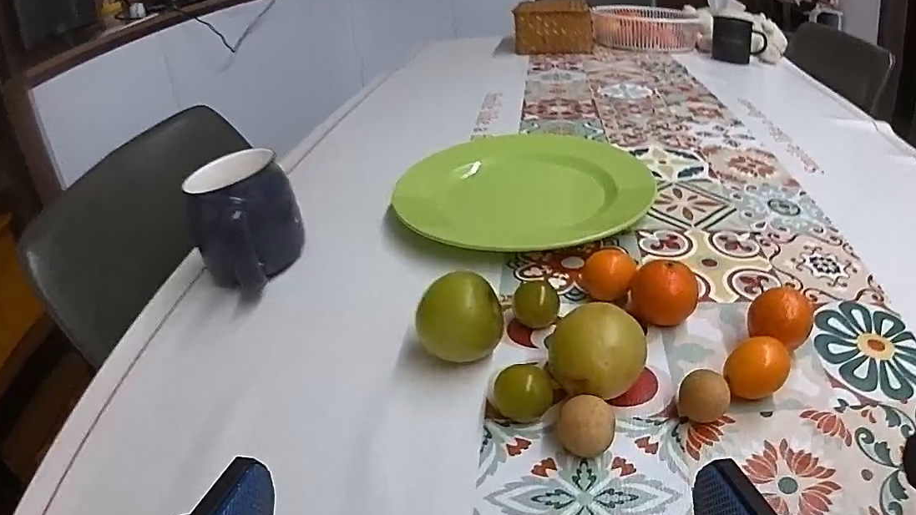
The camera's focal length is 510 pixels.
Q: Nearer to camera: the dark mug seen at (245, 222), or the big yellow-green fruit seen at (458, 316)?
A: Should be the big yellow-green fruit.
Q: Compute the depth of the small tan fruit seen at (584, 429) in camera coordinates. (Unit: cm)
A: 22.1 cm or so.
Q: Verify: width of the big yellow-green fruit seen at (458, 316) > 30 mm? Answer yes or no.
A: Yes
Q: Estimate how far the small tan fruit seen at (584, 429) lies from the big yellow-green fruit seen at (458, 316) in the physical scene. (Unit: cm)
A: The distance is about 8.6 cm.
